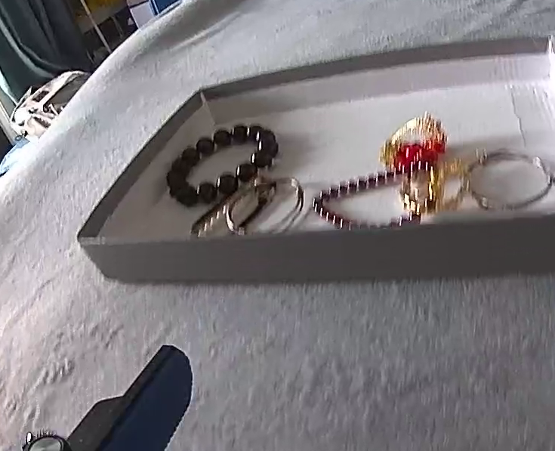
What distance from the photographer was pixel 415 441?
15.0 cm

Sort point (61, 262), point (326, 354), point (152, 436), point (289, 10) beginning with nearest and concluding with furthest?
point (152, 436)
point (326, 354)
point (61, 262)
point (289, 10)

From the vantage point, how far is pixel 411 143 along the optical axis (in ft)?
0.868

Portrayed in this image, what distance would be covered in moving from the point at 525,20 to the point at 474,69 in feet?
0.517

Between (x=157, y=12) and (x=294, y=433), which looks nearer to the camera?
(x=294, y=433)

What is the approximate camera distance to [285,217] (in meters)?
0.272

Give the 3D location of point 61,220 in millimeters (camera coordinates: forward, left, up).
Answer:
(381, 193, 4)

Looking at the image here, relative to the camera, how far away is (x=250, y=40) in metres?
0.579

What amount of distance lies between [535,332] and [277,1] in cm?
70.0

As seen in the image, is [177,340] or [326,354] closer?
[326,354]

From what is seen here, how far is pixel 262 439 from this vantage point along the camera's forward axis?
0.173m

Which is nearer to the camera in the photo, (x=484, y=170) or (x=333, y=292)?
(x=333, y=292)

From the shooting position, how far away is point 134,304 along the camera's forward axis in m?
0.264

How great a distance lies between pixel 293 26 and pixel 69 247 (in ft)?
1.297

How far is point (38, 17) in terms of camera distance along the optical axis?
176.5cm

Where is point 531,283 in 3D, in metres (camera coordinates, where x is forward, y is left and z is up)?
(0.177, -0.108, -0.026)

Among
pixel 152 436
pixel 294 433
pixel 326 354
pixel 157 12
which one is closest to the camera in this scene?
pixel 152 436

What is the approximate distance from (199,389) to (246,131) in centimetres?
21.1

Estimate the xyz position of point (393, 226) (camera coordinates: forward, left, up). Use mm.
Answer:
(185, -47, 0)

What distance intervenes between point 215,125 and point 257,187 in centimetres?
13.6

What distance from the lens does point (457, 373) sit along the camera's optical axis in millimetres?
163

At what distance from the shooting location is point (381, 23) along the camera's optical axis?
481 millimetres

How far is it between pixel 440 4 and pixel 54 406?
1.776 feet
